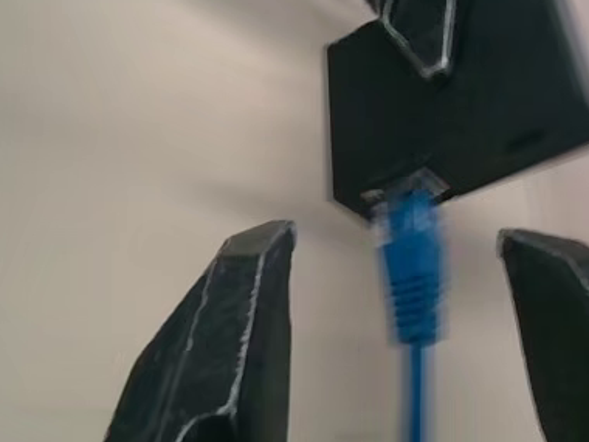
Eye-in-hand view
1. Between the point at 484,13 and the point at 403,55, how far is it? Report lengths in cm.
approx. 1.9 cm
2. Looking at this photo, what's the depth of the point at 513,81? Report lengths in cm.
approx. 11.9 cm
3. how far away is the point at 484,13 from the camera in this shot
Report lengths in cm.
approx. 12.5 cm
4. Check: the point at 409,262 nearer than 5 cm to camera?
no
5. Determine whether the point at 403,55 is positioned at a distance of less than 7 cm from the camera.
no
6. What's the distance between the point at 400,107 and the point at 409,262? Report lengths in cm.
approx. 3.6 cm
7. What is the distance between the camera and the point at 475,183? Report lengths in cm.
approx. 12.2 cm
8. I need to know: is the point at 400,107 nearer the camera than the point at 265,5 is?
yes
